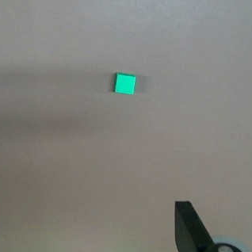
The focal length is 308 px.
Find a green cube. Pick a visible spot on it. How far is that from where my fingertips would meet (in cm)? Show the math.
Where the fingertips would meet: pixel (85, 208), depth ≈ 16.4 cm
Green cube: pixel (125, 84), depth ≈ 58.4 cm
Forward = object depth − fingertip depth = 58.4 − 16.4 = 42.0 cm
Right of the fingertips ≈ 4.8 cm
Down from the fingertips ≈ -8.2 cm
Distance = √(forward² + right² + down²) = √(42.0² + 4.8² + (-8.2)²) = 43.1 cm
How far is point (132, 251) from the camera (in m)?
0.706
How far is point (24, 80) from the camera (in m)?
0.618
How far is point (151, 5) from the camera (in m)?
0.583
